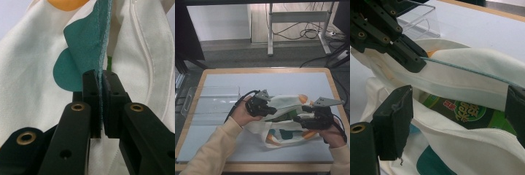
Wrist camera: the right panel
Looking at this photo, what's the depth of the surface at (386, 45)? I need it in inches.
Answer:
about 7 in
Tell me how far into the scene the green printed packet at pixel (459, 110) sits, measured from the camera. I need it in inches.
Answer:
about 10 in
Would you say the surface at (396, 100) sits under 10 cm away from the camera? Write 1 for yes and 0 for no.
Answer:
1
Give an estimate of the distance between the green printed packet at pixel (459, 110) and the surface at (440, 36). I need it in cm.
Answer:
about 25 cm
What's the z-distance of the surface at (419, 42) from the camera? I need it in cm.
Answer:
about 27 cm
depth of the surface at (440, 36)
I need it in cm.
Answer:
about 43 cm
